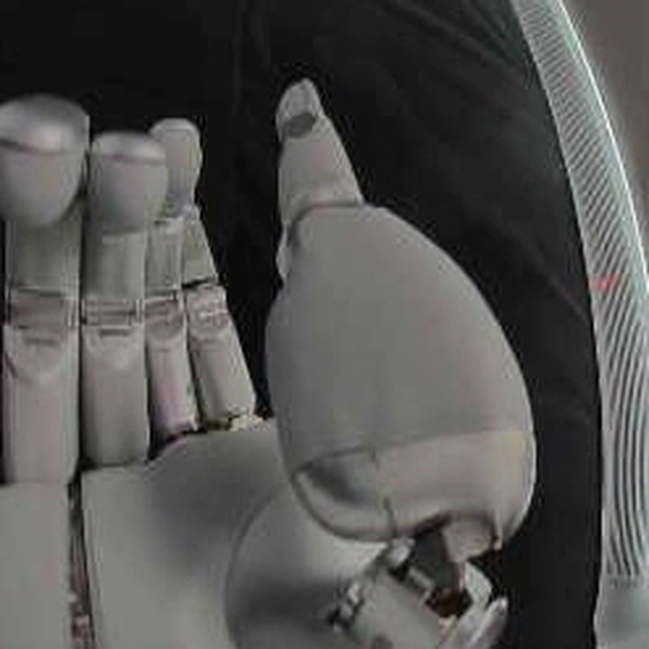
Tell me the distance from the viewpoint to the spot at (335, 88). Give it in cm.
About 76.3 centimetres from the camera.

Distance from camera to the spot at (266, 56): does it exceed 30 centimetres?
Yes

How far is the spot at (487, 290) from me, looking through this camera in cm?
The depth is 87.6 centimetres.

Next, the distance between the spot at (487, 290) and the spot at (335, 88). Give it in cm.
roughly 55.8 centimetres

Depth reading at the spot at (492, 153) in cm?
The camera is 99.1 centimetres from the spot at (492, 153).

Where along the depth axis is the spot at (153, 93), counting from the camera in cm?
Roughly 58.4 centimetres.

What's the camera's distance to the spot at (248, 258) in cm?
Maybe 65.2 centimetres.

